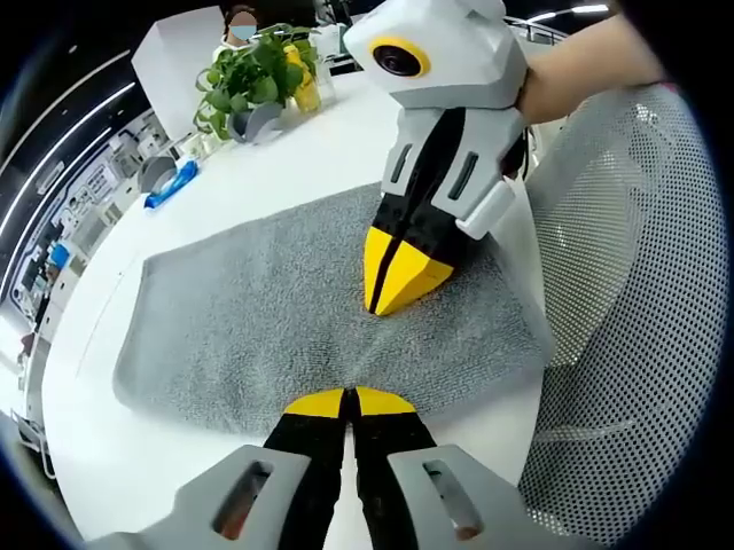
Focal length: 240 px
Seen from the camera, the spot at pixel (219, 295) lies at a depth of 17.5 centimeters.
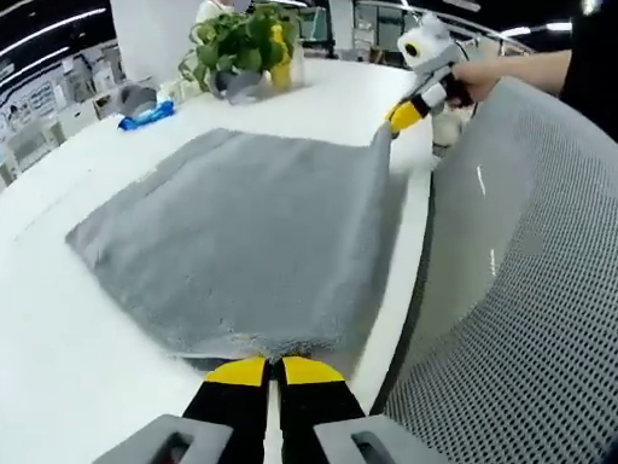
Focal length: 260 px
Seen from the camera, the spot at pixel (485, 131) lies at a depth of 24.3 centimeters.
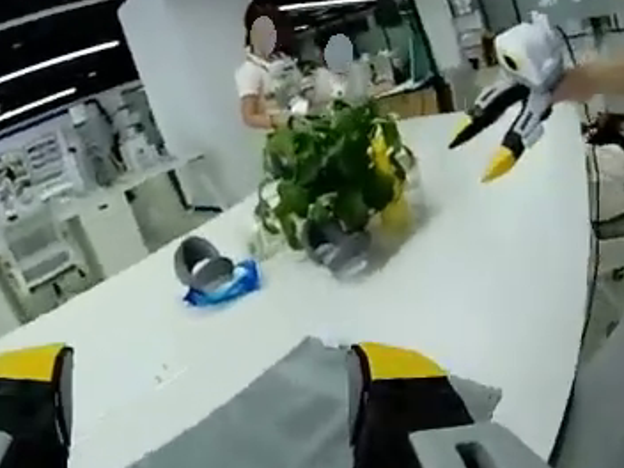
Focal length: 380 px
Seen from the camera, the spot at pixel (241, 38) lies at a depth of 330.6 centimeters.
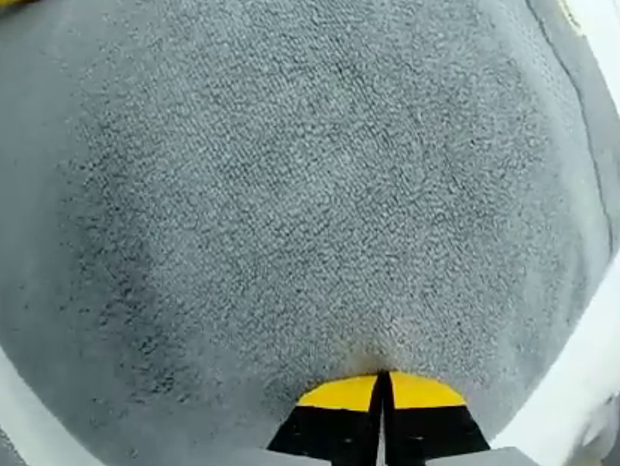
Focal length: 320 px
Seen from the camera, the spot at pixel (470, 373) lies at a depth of 12.5 centimeters.
